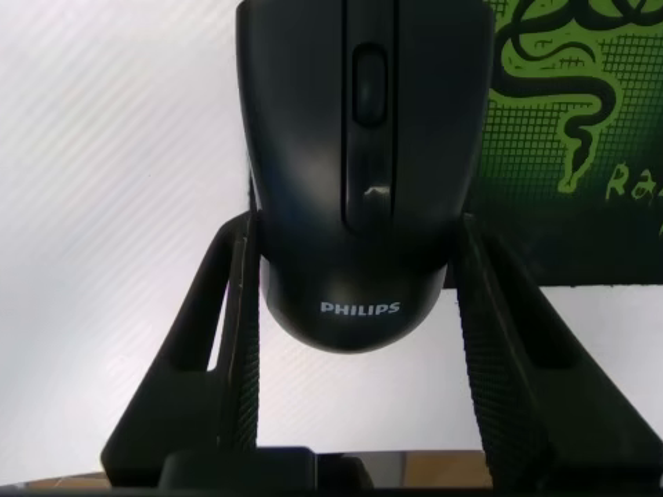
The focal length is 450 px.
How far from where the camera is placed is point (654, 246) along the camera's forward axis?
0.252m

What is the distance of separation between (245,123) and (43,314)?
17.6 centimetres

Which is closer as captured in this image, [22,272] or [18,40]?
[18,40]

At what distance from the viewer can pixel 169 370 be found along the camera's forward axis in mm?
79

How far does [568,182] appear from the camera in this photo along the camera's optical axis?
23.0 cm

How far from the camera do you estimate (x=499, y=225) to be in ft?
0.764

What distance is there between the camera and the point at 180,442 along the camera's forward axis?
0.067 metres

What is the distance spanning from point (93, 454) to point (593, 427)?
0.269 meters

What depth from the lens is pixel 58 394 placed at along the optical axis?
23.3 centimetres

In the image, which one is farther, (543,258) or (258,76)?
(543,258)

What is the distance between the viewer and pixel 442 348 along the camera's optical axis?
258 millimetres

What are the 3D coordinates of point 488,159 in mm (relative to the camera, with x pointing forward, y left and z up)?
(218, -76, 43)

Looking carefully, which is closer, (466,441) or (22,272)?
(22,272)

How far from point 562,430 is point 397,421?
221 mm

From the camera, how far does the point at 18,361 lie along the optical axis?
223 millimetres

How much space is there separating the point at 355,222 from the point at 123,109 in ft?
0.452

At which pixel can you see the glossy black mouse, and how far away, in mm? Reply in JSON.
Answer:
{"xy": [355, 152], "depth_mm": 97}

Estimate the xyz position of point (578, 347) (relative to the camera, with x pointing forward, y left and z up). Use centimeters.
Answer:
(8.2, -4.5, -1.8)
